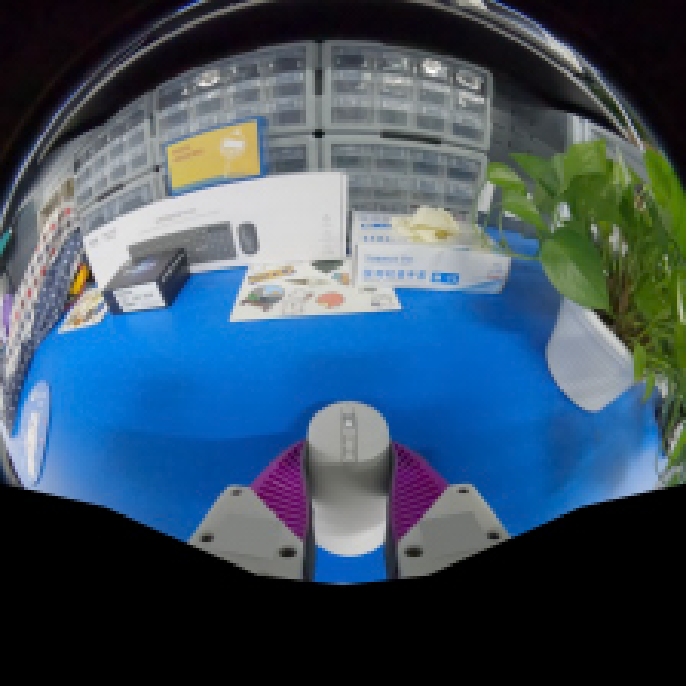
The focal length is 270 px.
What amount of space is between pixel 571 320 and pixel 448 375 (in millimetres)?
150

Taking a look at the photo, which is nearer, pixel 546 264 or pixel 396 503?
pixel 396 503

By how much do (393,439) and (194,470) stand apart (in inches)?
6.61

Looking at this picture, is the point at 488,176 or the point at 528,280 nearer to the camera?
the point at 488,176

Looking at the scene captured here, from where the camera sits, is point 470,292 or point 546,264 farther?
point 470,292

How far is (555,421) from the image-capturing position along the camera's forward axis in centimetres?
20.1

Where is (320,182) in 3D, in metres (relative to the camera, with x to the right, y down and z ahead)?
(-0.031, -0.212, 0.309)

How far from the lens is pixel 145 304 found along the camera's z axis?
31.6 cm

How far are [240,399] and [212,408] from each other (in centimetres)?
2.8

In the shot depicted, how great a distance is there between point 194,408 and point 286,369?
3.92 inches

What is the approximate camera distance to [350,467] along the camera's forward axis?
0.394 ft

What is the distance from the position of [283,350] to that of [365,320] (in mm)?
99

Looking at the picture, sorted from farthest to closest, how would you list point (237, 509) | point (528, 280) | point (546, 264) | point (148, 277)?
point (528, 280)
point (148, 277)
point (546, 264)
point (237, 509)

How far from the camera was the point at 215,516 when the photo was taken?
0.248 ft

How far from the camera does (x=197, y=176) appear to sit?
0.906ft

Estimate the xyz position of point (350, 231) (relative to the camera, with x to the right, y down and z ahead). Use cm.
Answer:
(1.0, -16.4, 37.3)

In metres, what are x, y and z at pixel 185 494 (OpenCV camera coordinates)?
(-0.128, 0.123, 0.161)

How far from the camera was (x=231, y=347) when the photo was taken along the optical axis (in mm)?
275

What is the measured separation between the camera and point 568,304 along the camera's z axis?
20.0 centimetres

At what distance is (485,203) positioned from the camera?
490 mm

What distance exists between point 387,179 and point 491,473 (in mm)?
418

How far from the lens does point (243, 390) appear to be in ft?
0.776

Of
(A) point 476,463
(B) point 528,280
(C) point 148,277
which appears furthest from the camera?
(B) point 528,280
